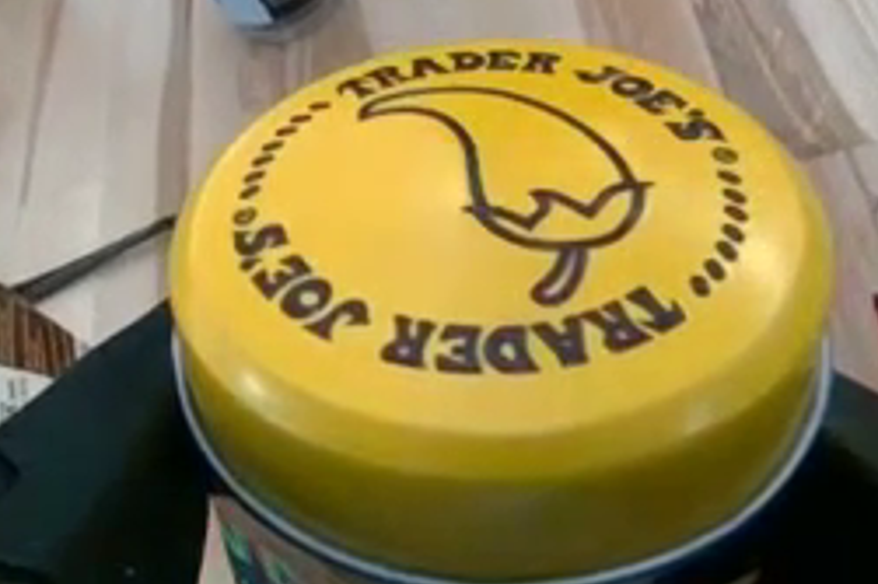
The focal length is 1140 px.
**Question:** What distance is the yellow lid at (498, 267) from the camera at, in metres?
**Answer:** ~0.08 m

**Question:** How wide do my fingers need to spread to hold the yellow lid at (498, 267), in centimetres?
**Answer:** ~4 cm

